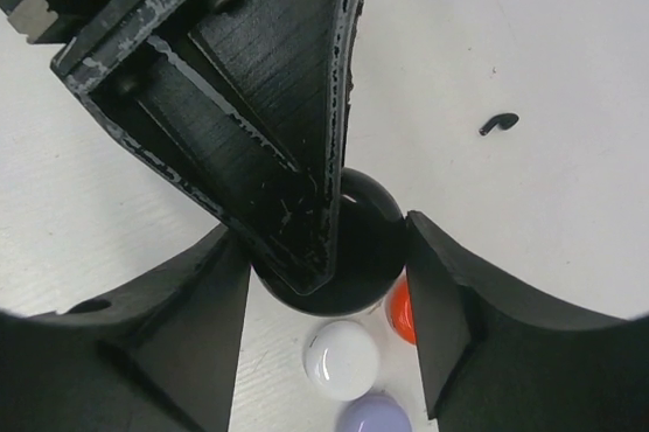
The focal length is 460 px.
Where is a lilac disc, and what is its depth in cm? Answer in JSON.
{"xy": [375, 419], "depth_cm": 28.8}
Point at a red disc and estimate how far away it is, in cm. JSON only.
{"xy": [400, 315], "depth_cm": 30.7}
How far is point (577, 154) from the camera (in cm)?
39.4
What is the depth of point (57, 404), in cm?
4.9
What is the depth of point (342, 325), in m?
0.30
